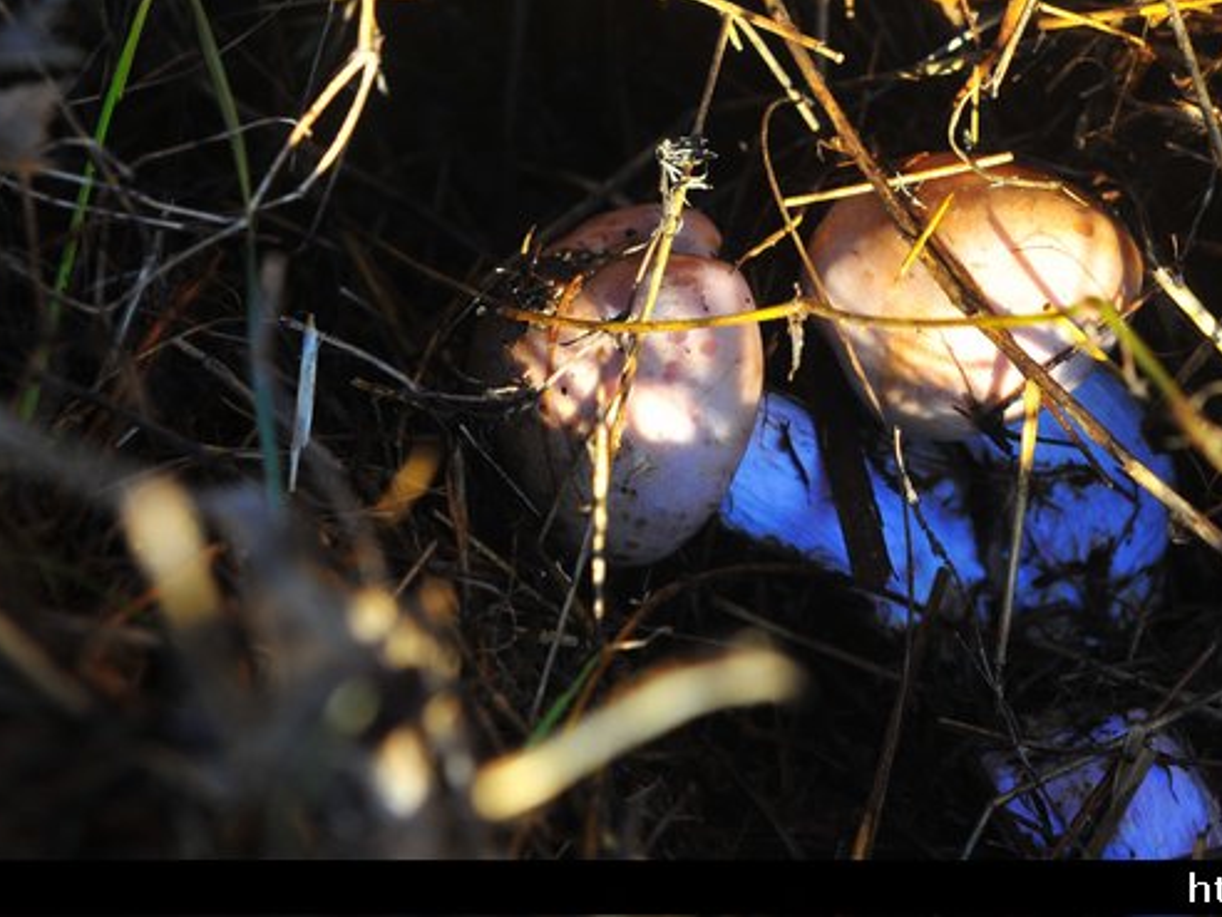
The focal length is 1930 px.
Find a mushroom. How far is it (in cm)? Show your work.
Pixel: (664, 386)
Endpoints: (622, 209), (634, 562)
Span in the image = √((634 - 622)² + (562 - 209)²) = 353 px
Real span ≈ 7.5 cm
Distance = focal length × real span / span in the image = 1930 × 7.5 / 353 = 41.0 cm
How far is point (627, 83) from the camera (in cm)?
52.0
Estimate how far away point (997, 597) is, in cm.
44.1
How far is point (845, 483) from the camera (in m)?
0.448
